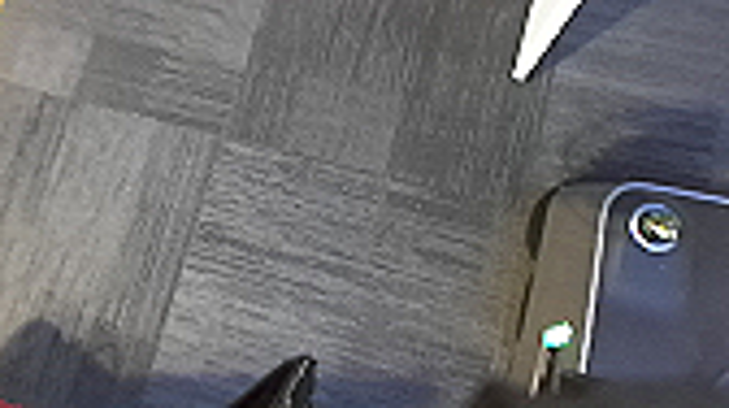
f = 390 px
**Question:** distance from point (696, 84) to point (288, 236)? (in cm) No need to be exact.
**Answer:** Around 83 centimeters.

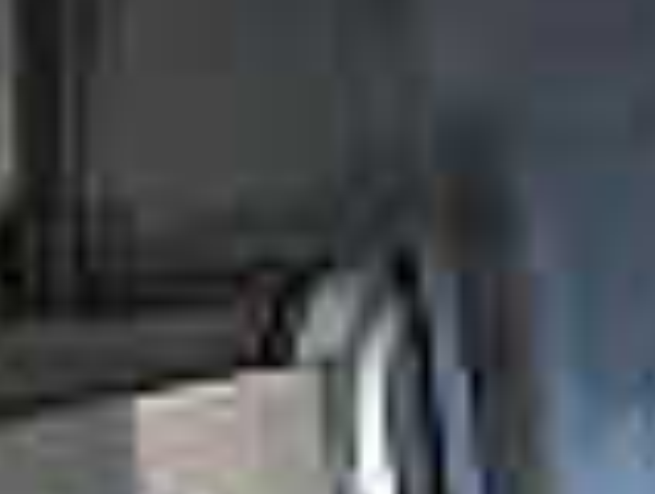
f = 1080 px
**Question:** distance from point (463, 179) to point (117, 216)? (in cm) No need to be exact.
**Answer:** Around 17 centimeters.

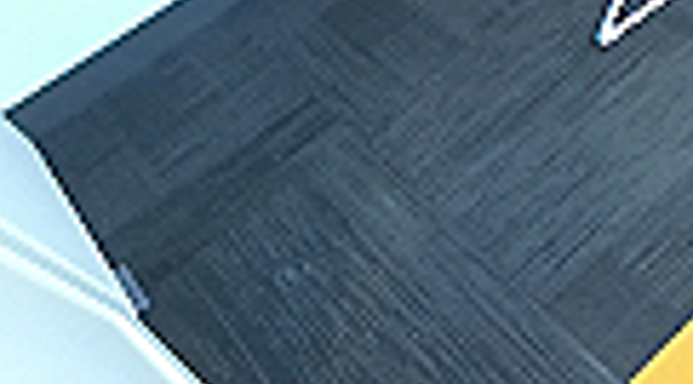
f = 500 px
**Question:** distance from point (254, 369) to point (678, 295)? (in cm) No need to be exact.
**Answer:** Around 69 centimeters.

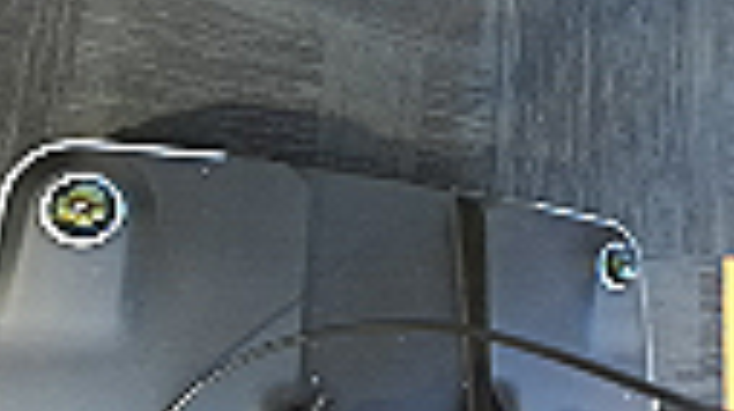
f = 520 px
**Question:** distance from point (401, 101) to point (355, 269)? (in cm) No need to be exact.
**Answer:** Around 38 centimeters.

